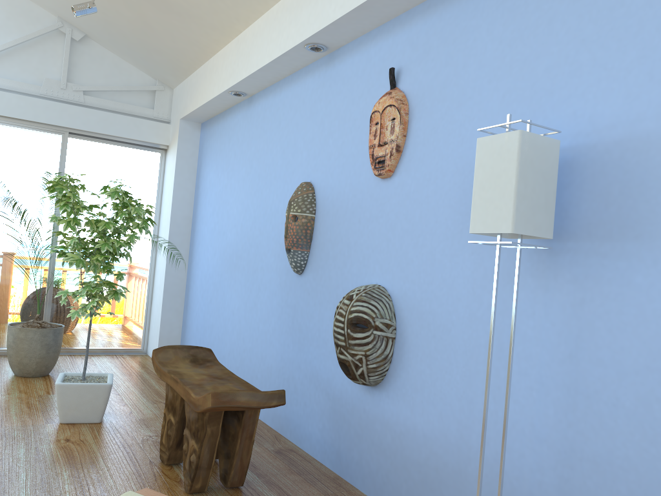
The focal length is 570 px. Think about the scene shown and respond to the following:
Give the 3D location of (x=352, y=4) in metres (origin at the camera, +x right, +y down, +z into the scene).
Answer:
(0.10, -1.13, 2.66)

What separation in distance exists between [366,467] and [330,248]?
1096 millimetres

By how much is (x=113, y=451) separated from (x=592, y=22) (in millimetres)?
2742

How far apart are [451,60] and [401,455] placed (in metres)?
1.64

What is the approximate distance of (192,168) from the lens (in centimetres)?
527

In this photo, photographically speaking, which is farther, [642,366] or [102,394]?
[102,394]

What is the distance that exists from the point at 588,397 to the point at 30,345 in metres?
3.79

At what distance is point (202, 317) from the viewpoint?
4766mm

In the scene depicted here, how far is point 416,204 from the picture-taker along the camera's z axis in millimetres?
2437

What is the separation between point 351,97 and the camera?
299cm

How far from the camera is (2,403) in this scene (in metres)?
3.45

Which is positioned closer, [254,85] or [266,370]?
[266,370]

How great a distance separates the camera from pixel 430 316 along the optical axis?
90.5 inches

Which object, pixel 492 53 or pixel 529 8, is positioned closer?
pixel 529 8

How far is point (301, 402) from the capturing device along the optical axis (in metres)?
3.16

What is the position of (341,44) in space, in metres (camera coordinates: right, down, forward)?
(0.06, -1.10, 3.09)

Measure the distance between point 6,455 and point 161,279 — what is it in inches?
106

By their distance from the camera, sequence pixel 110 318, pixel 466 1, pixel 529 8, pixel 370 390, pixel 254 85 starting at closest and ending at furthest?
pixel 529 8
pixel 466 1
pixel 370 390
pixel 254 85
pixel 110 318

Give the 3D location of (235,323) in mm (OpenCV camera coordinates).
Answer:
(-678, 539, 4105)

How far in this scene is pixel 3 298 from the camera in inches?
191

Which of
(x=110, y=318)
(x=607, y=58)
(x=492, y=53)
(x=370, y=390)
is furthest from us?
(x=110, y=318)

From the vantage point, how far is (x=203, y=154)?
203 inches

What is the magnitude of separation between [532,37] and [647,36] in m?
0.43
